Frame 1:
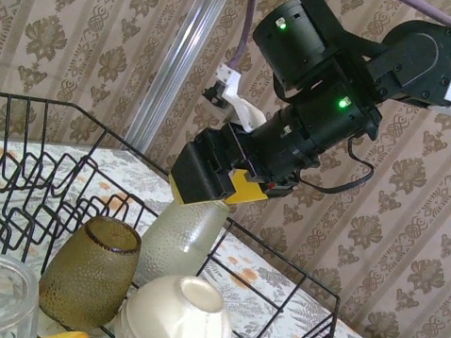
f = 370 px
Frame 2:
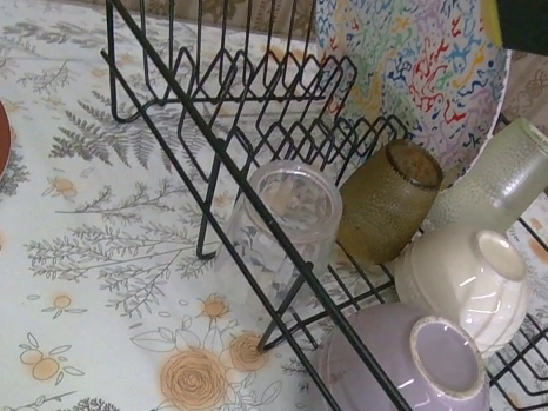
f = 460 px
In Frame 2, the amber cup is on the right.
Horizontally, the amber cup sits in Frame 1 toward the left.
